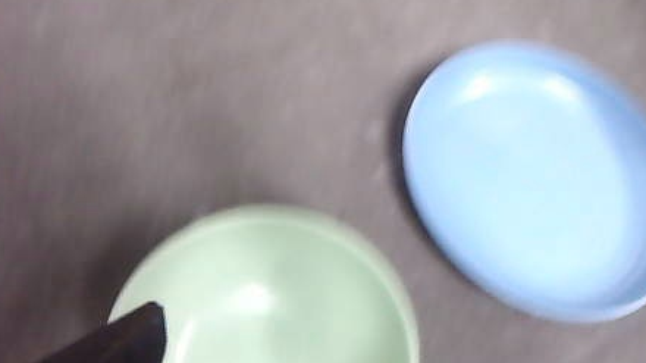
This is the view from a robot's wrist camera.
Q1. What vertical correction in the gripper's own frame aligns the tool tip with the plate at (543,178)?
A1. down by 0.101 m

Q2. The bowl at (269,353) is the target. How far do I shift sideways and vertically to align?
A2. left by 0.076 m, down by 0.144 m

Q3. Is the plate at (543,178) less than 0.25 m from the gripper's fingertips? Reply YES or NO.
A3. NO

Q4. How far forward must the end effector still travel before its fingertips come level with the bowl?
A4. 0.182 m

